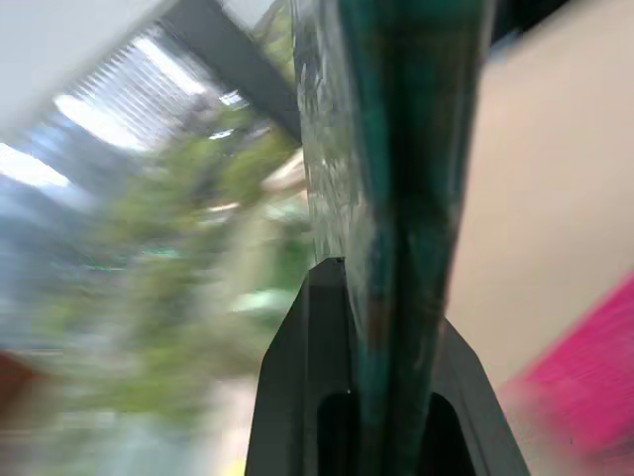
(1) Tell me the distance between the book at column 396, row 149 and point column 383, row 49.
a: 1.0 inches
b: 1.9 inches
c: 0.5 inches
d: 3.6 inches
Solution: c
(2) How much distance separates the camera from the book at column 396, row 149?
a: 3.5 inches
b: 1.2 inches
c: 2.1 inches
d: 5.9 inches
Solution: c
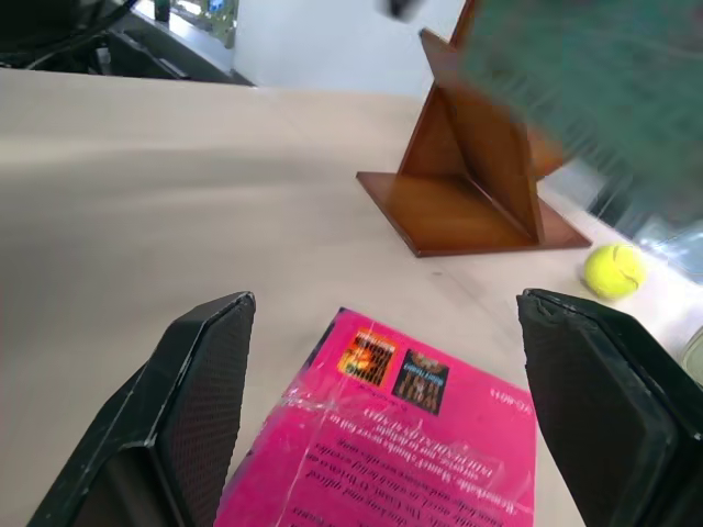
(3) Tell me the distance between the yellow tennis ball at column 612, row 270 and point column 622, row 408.
a: 10.5 inches
b: 29.2 inches
c: 17.5 inches
Solution: c
(4) How much distance separates the camera from the yellow tennis ball at column 612, row 270?
a: 5.4 inches
b: 9.7 inches
c: 17.4 inches
d: 31.2 inches
Solution: c
